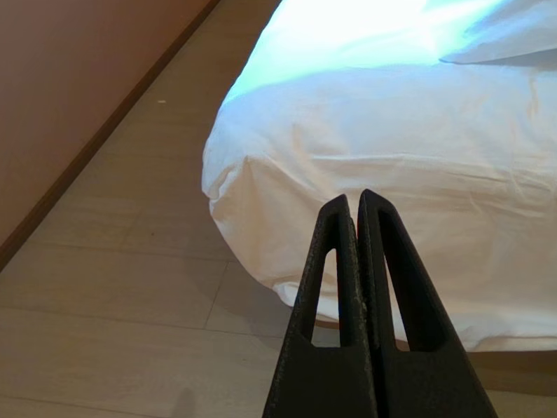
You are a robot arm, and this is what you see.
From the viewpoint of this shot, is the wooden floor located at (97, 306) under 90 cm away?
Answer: no
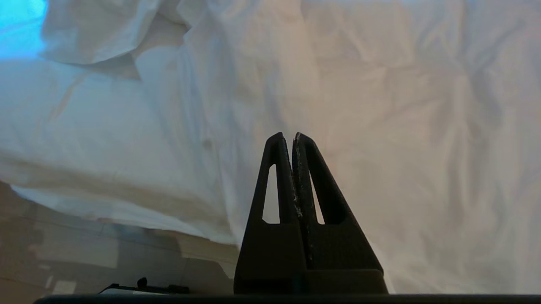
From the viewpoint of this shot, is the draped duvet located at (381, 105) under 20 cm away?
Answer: no
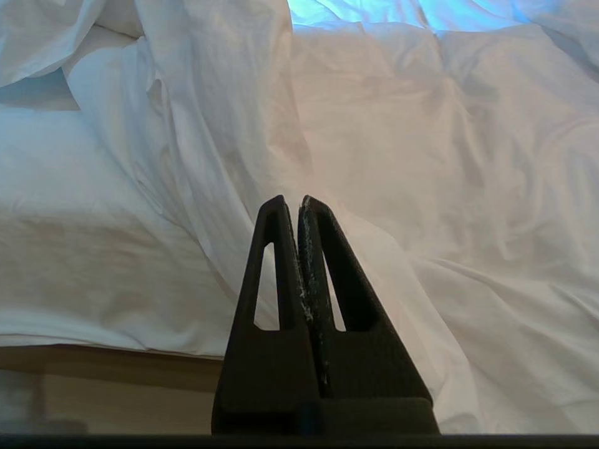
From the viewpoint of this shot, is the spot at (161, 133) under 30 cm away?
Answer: no
